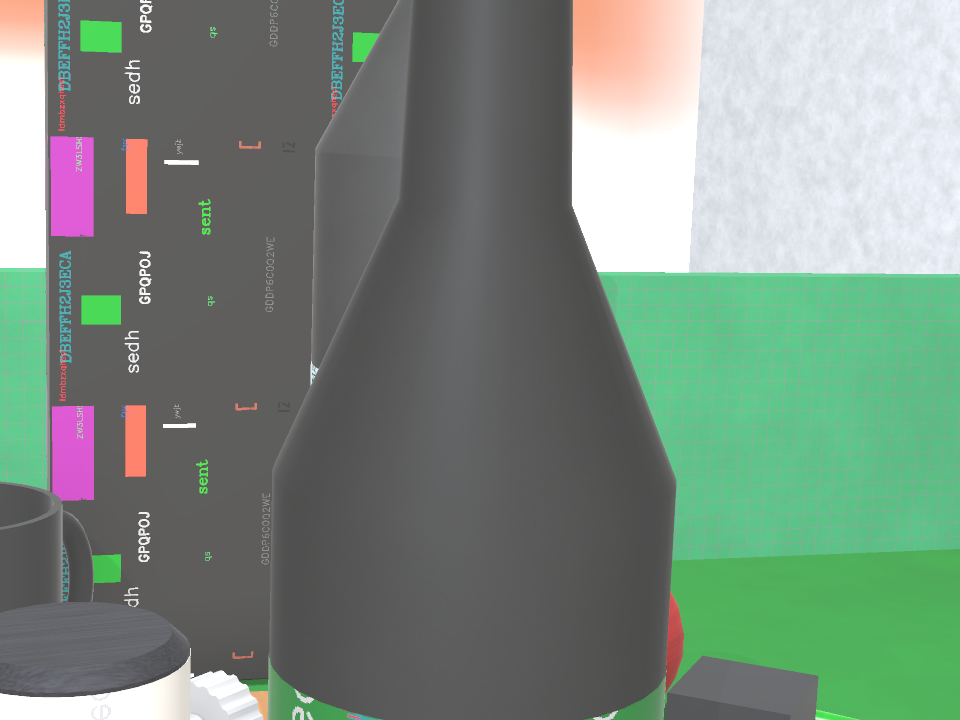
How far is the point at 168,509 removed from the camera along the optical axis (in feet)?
2.310

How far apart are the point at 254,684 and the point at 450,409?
46.5 cm

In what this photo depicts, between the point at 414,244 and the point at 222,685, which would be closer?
the point at 414,244

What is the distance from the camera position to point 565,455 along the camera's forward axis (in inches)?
11.27

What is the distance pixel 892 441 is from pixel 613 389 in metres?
0.868

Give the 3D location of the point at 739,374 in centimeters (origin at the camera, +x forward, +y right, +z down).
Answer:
(109.0, 16.8, 0.9)

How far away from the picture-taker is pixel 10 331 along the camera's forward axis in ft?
3.177

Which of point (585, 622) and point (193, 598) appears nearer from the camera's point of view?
point (585, 622)

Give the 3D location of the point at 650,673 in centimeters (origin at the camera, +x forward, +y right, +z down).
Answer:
(30.5, 3.1, 5.7)

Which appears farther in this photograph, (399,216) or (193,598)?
(193,598)

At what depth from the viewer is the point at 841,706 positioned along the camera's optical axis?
722mm

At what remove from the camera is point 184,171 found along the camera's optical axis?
682mm

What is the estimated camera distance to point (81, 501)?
0.694 m

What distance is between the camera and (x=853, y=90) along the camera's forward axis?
207.39 inches

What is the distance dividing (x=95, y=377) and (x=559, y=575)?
43.8 cm

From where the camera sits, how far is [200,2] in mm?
673

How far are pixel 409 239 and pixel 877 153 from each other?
5.081 metres

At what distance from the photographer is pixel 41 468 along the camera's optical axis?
986 mm

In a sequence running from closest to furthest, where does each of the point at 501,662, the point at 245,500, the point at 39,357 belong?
the point at 501,662 < the point at 245,500 < the point at 39,357

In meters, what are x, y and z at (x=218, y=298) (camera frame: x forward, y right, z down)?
(0.695, -0.108, -0.025)

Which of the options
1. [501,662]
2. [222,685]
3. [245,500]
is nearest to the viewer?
[501,662]

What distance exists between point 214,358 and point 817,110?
16.206 feet

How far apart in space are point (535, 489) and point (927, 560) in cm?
72.0
